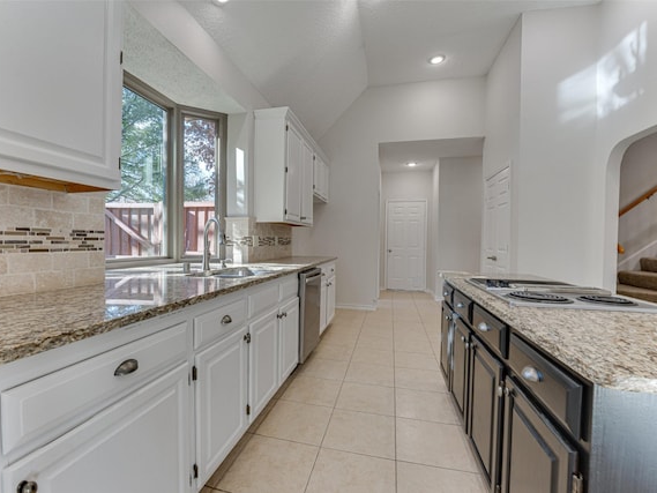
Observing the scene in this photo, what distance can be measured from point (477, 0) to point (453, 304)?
308 centimetres

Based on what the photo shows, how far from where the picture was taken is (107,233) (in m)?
1.96

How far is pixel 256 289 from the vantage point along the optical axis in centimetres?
176

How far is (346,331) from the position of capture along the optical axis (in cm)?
379

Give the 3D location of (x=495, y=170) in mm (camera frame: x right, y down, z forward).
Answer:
(2136, -977, 4073)

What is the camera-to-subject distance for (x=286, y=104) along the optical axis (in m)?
3.63

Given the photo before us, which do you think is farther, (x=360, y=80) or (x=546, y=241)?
(x=360, y=80)

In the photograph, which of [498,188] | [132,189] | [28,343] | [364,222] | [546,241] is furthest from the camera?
[364,222]

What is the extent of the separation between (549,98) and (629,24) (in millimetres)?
731

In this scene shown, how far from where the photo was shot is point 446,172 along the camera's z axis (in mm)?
5888

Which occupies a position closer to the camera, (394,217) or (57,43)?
(57,43)

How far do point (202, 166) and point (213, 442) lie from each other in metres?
2.24

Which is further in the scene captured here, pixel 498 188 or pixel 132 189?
pixel 498 188

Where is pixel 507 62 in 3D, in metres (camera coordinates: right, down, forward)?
(2.07, -2.14, 3.71)

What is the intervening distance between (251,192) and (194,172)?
21.4 inches

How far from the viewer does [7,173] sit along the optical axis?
3.13 ft

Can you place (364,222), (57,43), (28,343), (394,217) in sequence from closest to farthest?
(28,343) → (57,43) → (364,222) → (394,217)

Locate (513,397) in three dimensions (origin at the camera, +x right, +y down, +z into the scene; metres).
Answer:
(0.62, 0.51, 1.07)

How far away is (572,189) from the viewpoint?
3.32 metres

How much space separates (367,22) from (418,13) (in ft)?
1.72

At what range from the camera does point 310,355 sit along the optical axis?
9.80ft

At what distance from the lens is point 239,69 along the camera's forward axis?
2740 millimetres

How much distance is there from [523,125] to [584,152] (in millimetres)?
660
